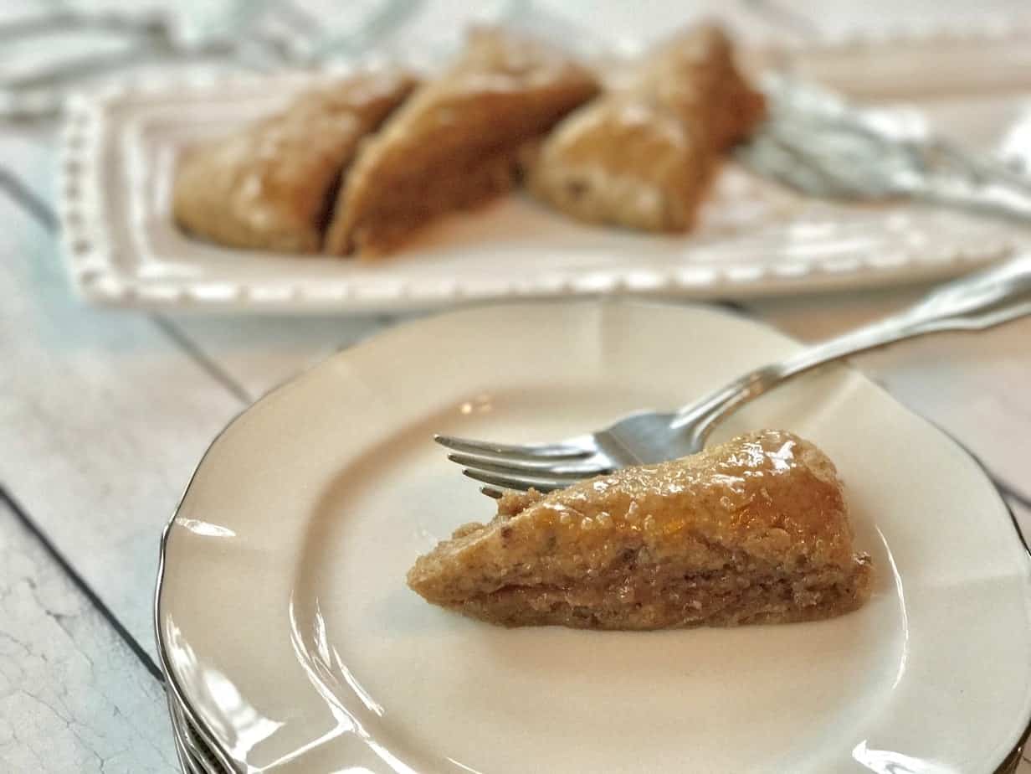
How far is the date scone at pixel (x=662, y=545) from me, looking through this camera? I need it in cm. A rough figure will do. Leave out the unit.

38

How far is pixel (x=709, y=635) from me, looking through this camera? I need it in cm. A rough figure will do. Leave out the unit.

38

How far is the fork tine at pixel (x=514, y=449) from me, looking through this camera? I need it in cm. A rough figure will do. Leave out the unit.

42

How far is pixel (x=962, y=376) from me, looking through this camera? I need it in cm. A rough figure will do. Leave out the unit.

50

How far is pixel (x=97, y=367) from me, looking through this camera? I need it in cm. A rough figure will do. Leave out the unit.

50

How far is pixel (x=648, y=571) from me, looking through this camera? I need it in cm. A rough figure will do. Leave out the unit.

38

need distance the date scone at pixel (x=662, y=545) to the fork tine at pixel (x=514, y=449)
I need it in cm. A rough figure will do. Leave out the unit.

6

From pixel (x=648, y=571), how far is pixel (x=709, y=635)? I need it in cm. A rough figure will do. Leave out the unit.

2

